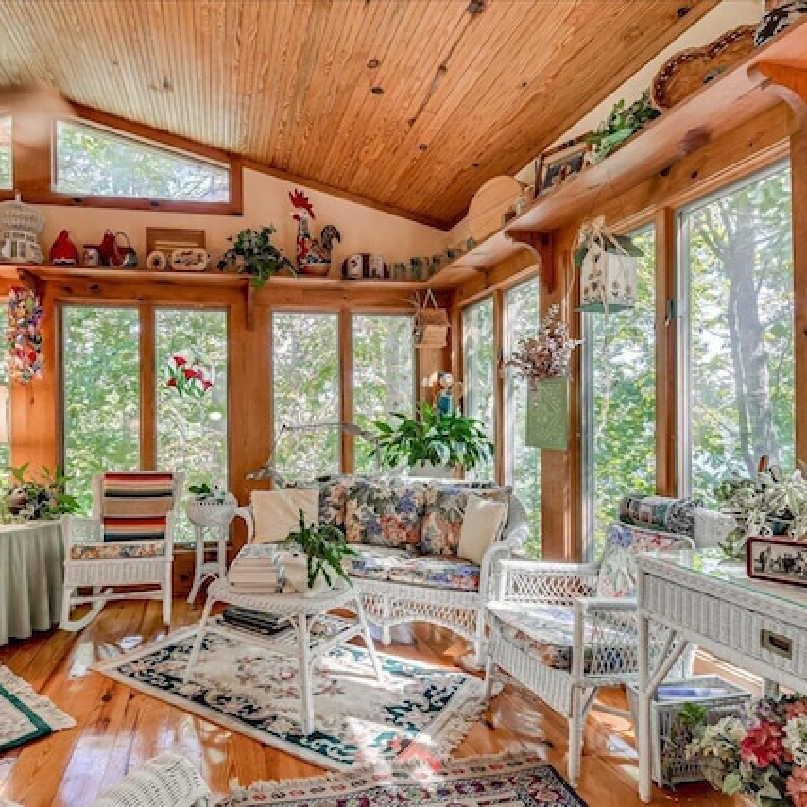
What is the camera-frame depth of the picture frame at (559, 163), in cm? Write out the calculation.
Edges: (534, 180), (592, 144)
True size across the view ≈ 32.9 cm
Apparent size = √((592 - 534)² + (180 - 144)²) = 68 px
Focal length ≈ 600 px
Distance from the camera = focal length × true size / apparent size = 600 × 32.9 / 68 = 290.3 cm
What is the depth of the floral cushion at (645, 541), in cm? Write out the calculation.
Edges: (603, 547), (695, 546)
True size across the view ≈ 36.2 cm
Apparent size = √((695 - 603)² + (547 - 546)²) = 92 px
Distance from the camera = focal length × true size / apparent size = 600 × 36.2 / 92 = 236.1 cm
